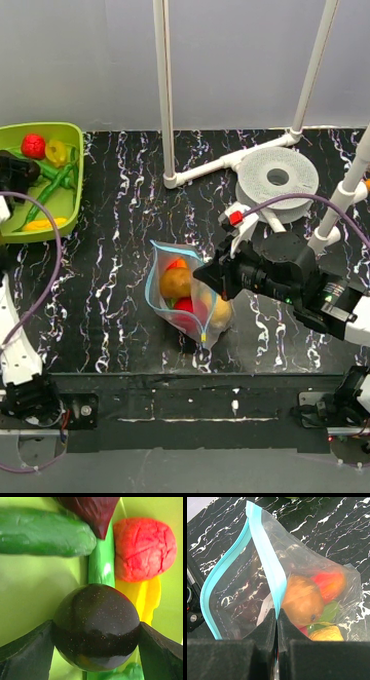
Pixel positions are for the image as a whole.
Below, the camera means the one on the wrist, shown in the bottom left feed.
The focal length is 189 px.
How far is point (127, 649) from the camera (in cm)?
12.4
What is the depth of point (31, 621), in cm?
14.0
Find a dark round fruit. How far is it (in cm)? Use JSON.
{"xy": [94, 614], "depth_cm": 11.8}
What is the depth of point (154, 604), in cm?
21.3
